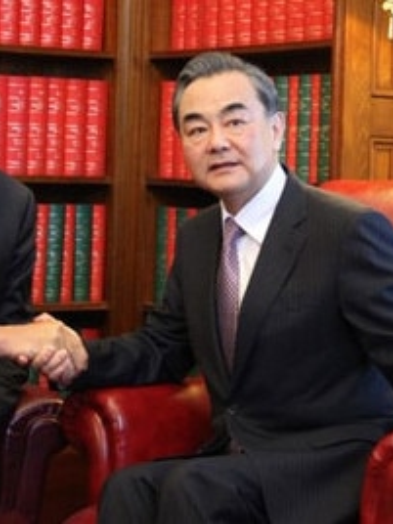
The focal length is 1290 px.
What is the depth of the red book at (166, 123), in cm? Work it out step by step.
Endpoints: (167, 79), (165, 178)
Physical size ≈ 31.0 cm
Size in pixels = √((167 − 165)² + (178 − 79)²) = 99 px
Distance from the camera = focal length × physical size / size in pixels = 1290 × 31.0 / 99 = 403.9 cm
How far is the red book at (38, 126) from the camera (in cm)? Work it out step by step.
Endpoints: (38, 76), (35, 175)
Physical size ≈ 30.7 cm
Size in pixels = √((38 − 35)² + (175 − 76)²) = 99 px
Distance from the camera = focal length × physical size / size in pixels = 1290 × 30.7 / 99 = 400.0 cm
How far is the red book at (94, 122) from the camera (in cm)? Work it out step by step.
Endpoints: (97, 79), (94, 177)
Physical size ≈ 30.8 cm
Size in pixels = √((97 − 94)² + (177 − 79)²) = 98 px
Distance from the camera = focal length × physical size / size in pixels = 1290 × 30.8 / 98 = 405.4 cm
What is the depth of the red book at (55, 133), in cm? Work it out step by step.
Endpoints: (56, 77), (53, 176)
Physical size ≈ 30.9 cm
Size in pixels = √((56 − 53)² + (176 − 77)²) = 99 px
Distance from the camera = focal length × physical size / size in pixels = 1290 × 30.9 / 99 = 402.6 cm
